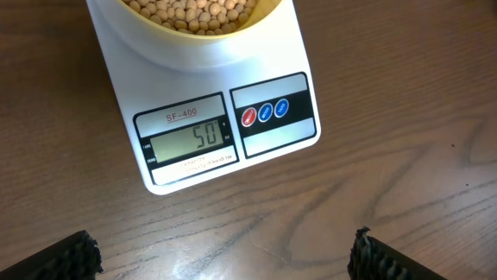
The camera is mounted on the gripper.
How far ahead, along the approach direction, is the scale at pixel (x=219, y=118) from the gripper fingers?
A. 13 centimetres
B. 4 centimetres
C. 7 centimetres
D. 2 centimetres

A

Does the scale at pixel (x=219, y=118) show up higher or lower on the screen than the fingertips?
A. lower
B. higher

B

